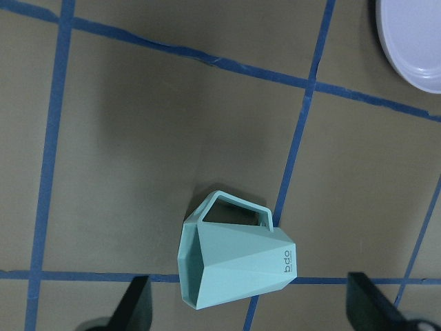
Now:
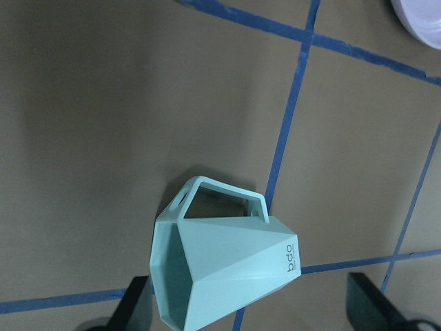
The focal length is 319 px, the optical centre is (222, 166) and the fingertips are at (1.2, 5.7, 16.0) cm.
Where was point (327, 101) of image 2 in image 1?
[330, 135]
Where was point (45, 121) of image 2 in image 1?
[111, 144]
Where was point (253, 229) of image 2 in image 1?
[257, 234]
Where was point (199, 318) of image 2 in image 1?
[208, 297]
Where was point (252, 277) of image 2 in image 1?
[252, 272]
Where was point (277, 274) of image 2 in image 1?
[274, 272]
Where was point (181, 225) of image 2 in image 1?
[199, 225]
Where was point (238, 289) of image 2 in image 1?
[241, 280]
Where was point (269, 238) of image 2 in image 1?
[269, 243]
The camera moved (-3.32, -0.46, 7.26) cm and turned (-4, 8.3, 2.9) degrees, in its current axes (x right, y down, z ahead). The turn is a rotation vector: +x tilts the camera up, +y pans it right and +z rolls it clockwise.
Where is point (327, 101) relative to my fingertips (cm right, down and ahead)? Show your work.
Match in image 1: (330, 135)
Lens distortion: small
With the camera's turn undone = (330, 135) rotated by (4, -8.3, -2.9) degrees = (279, 110)
Shift in x = 279 − 327 = -48 px
Pixels from centre = 279 − 222 = 57 px
Depth = (focal length × move right − pixels from centre × move ahead) / shift = (319 × (-3.32) − 57 × 7.26) / (-48) = (-1059.08 − 413.82) / (-48) = -1472.9 / (-48) = 30.7 cm
Right of the camera = (x − centre x) × depth / focal length = (327 − 222) × 30.7 / 319 = 10.1 cm
Down from the camera = (y − centre y) × depth / focal length = (101 − 166) × 30.7 / 319 = -6.3 cm
Offset = (right, down, depth) − fingertips = (10.1, -6.3, 30.7) − (1.2, 5.7, 16.0) = (8.9, -12.0, 14.7) cm
If I closed now, would that point be between the fingertips? no
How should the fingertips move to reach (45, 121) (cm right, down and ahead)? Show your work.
Match in image 1: (111, 144)
Lens distortion: small
With the camera's turn undone = (111, 144) rotated by (4, -8.3, -2.9) degrees = (53, 127)
Shift in x = 53 − 45 = 8 px, too small to triangulate
Depth by eye ≈ 20.3 cm
Right of the camera = (x − centre x) × depth / focal length = (45 − 222) × 20.3 / 319 = -11.3 cm
Down from the camera = (y − centre y) × depth / focal length = (121 − 166) × 20.3 / 319 = -2.9 cm
Offset = (right, down, depth) − fingertips = (-11.3, -2.9, 20.3) − (1.2, 5.7, 16.0) = (-12.5, -8.6, 4.3) cm
If I closed now, would that point be between the fingertips? no
